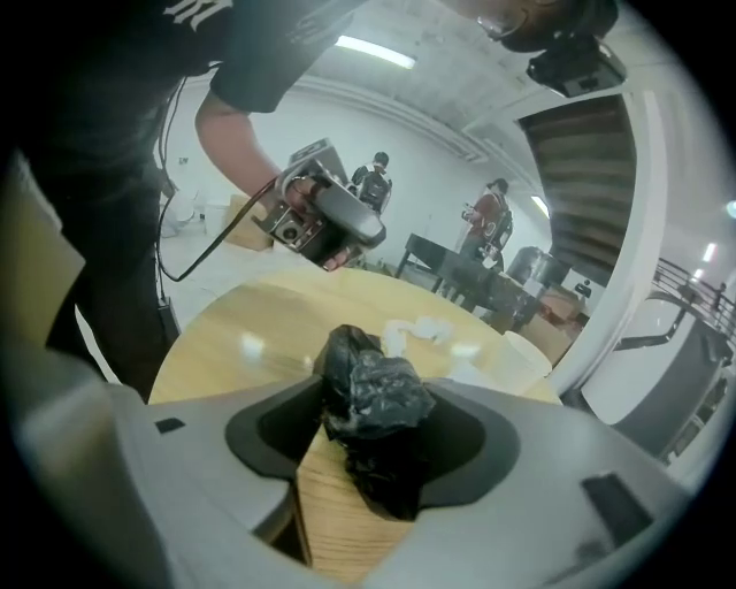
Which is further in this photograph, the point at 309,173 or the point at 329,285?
the point at 329,285

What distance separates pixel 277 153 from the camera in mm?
2112

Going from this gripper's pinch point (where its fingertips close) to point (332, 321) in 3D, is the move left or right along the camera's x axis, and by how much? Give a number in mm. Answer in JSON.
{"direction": "left", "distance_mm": 44}

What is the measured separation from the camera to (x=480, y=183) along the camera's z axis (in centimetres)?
261.4

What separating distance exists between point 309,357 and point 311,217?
16.1 cm

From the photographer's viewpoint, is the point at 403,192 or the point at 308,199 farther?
the point at 403,192

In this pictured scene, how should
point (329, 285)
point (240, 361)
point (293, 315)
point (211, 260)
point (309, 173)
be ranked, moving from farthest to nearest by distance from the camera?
point (211, 260) → point (329, 285) → point (293, 315) → point (309, 173) → point (240, 361)

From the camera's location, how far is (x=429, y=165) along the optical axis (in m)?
2.44

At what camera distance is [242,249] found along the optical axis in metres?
2.01

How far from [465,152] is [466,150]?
13.0 centimetres

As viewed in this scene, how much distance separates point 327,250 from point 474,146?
3242mm

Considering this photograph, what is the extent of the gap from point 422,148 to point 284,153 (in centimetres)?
221.7

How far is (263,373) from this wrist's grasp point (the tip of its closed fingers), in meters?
0.10

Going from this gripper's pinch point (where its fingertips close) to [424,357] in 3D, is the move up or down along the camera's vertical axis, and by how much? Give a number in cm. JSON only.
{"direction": "down", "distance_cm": 4.2}

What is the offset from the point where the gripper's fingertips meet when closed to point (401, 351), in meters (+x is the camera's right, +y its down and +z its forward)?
(0.052, 0.029, 0.123)

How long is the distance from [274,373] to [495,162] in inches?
161.31

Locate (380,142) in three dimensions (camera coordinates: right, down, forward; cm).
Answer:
(17.3, -236.0, 222.3)

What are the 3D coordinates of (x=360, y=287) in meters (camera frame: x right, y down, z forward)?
(-0.019, -0.011, 0.377)

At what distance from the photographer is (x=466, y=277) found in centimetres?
70.2

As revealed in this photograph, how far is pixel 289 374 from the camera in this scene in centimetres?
15.0

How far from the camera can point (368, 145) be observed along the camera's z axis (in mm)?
2237

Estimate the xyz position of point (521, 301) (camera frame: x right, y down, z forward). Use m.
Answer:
(0.719, 0.046, 0.664)

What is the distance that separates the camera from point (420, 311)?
0.37 metres

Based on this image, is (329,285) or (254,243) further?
(254,243)

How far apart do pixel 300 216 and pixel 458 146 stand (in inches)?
132.58

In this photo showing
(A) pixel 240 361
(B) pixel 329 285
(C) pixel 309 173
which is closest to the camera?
(A) pixel 240 361

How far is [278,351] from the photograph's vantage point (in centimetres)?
16.9
